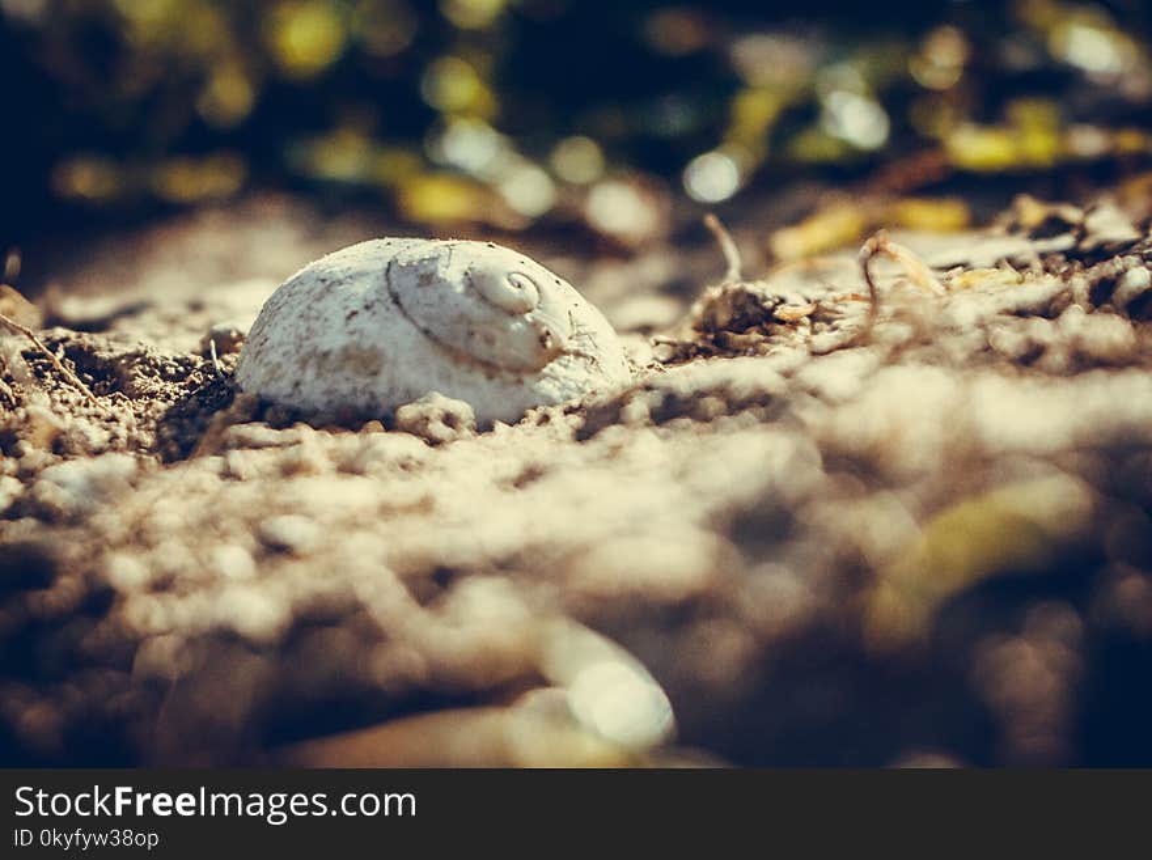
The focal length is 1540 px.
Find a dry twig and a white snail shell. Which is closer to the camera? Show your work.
Dry twig: at (725, 249), depth ≈ 14.2 cm
White snail shell: at (428, 333), depth ≈ 11.6 cm
Compare the depths: 11.6 < 14.2
Closer: white snail shell
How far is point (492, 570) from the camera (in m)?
0.097
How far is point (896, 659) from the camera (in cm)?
9.0
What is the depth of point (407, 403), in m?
0.116
